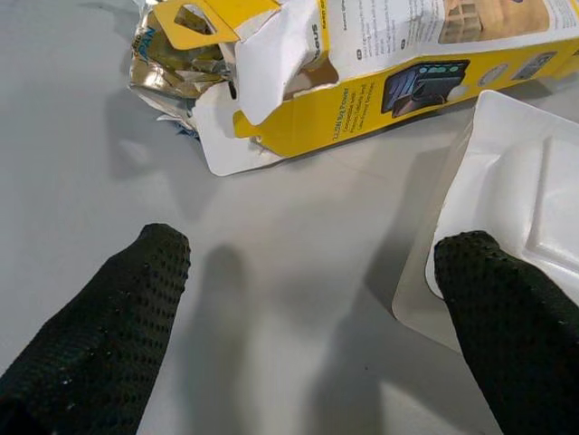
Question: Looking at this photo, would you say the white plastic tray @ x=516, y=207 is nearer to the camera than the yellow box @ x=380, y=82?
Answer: Yes.

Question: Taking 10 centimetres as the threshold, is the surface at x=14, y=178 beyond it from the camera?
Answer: Yes.

